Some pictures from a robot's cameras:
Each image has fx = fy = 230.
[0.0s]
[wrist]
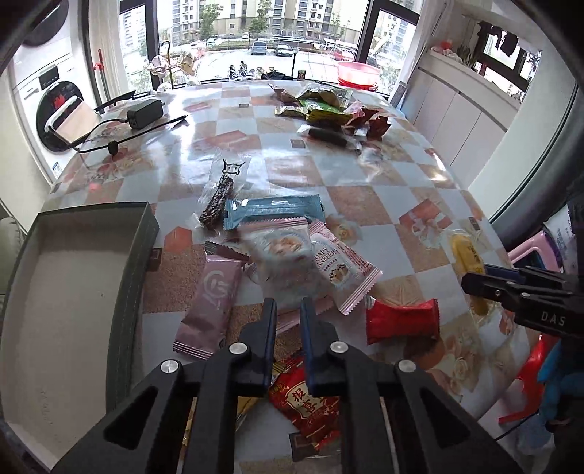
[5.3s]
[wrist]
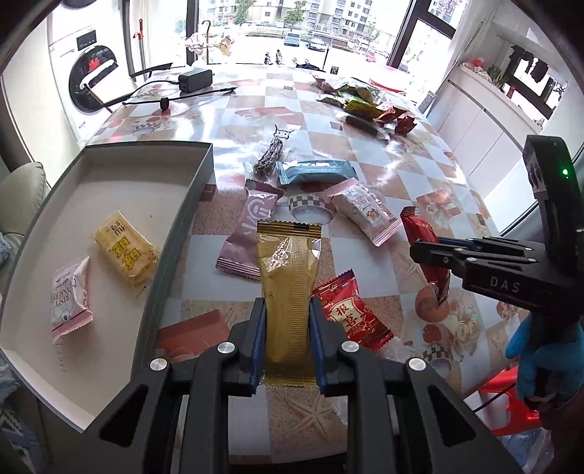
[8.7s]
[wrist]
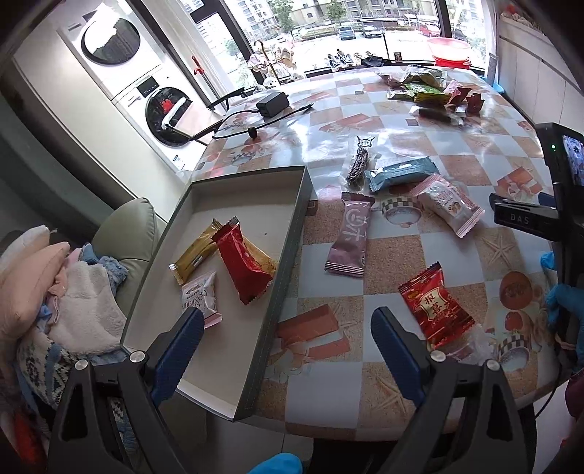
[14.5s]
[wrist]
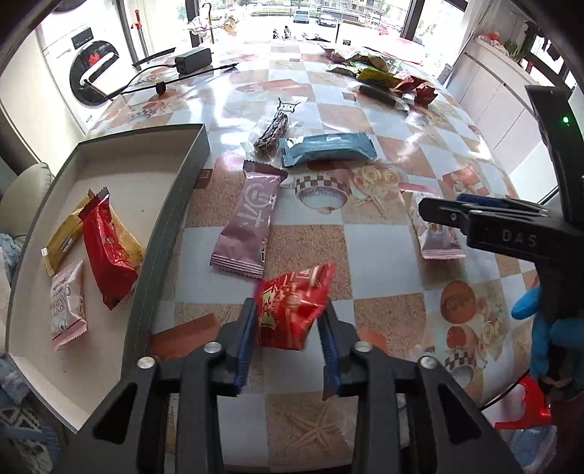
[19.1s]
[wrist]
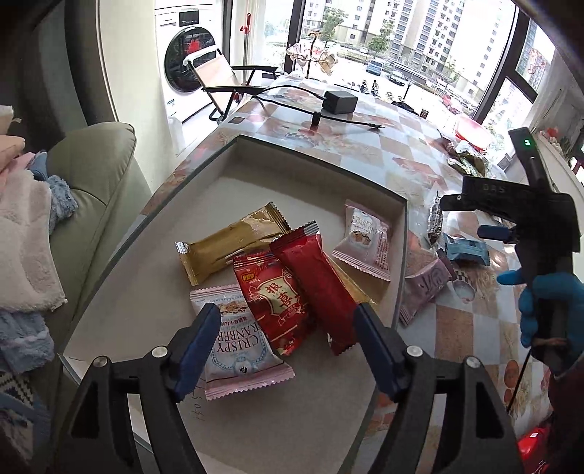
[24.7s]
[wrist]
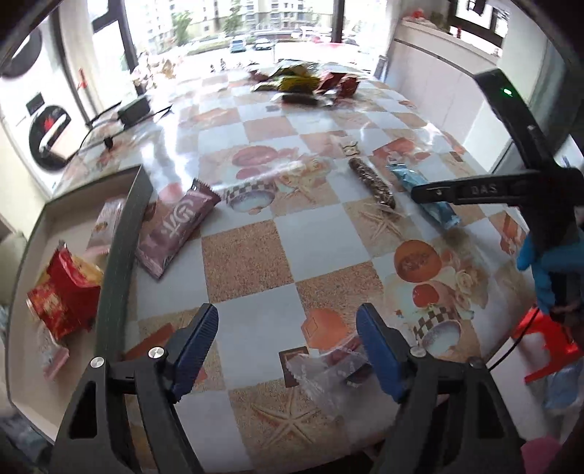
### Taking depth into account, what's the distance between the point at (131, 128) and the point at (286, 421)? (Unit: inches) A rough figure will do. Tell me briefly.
approx 20 in

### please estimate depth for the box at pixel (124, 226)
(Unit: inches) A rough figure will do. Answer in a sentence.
It's 6 in away.

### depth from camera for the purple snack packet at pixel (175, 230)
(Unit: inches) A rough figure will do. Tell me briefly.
Close to 7 in.

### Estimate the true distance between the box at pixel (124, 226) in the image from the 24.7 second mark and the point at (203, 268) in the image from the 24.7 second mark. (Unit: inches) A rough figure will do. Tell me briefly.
Around 3 in, point to point.

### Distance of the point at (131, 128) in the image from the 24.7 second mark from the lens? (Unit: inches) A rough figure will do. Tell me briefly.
Maybe 12 in.

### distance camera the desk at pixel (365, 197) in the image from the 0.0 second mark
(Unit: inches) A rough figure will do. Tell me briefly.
Estimated at 10 in.

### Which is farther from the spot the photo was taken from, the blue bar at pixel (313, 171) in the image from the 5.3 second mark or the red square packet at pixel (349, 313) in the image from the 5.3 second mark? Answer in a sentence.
The more distant is the blue bar.

